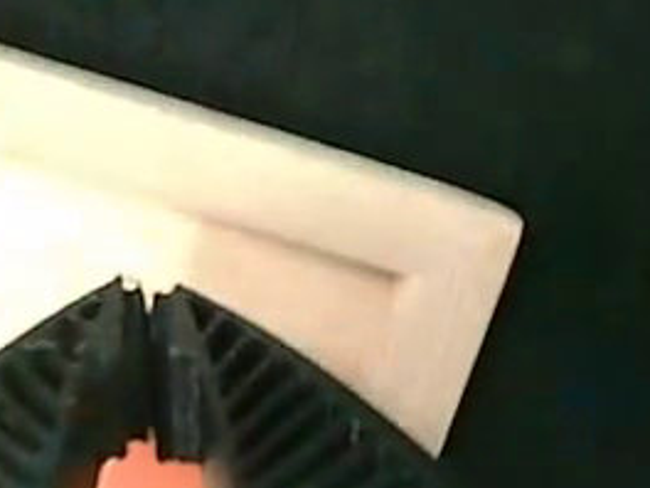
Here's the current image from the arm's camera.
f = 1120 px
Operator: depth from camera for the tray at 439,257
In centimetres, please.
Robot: Roughly 12.4 cm
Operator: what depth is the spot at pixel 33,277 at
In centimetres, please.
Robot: Roughly 12.8 cm
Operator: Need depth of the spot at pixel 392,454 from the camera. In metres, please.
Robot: Roughly 0.104 m
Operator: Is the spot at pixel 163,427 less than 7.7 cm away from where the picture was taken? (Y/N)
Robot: N
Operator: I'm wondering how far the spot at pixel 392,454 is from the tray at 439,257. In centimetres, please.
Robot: Roughly 2.7 cm
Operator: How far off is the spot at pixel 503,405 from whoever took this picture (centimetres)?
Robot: Roughly 13.1 cm
